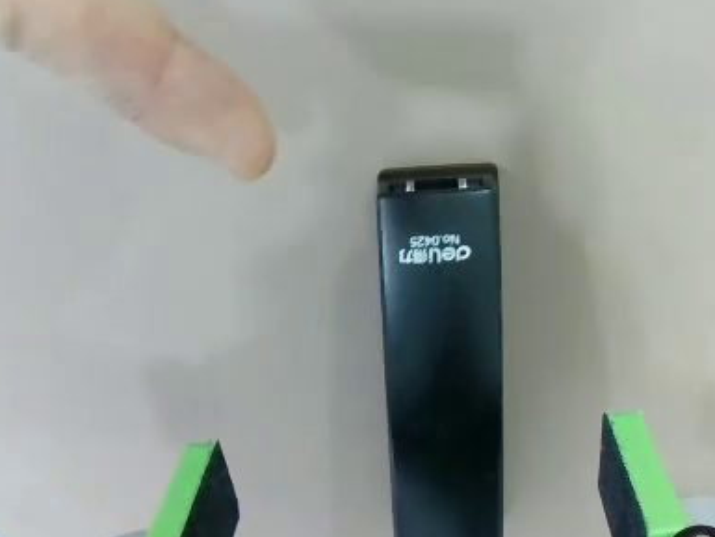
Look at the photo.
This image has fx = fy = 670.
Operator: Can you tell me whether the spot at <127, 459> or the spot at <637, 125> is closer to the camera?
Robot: the spot at <637, 125>
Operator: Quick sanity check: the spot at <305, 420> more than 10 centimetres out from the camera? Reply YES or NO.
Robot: YES
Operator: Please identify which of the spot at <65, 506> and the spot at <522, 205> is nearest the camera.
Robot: the spot at <522, 205>
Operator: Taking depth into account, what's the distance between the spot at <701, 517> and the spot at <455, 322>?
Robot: about 7.0 centimetres
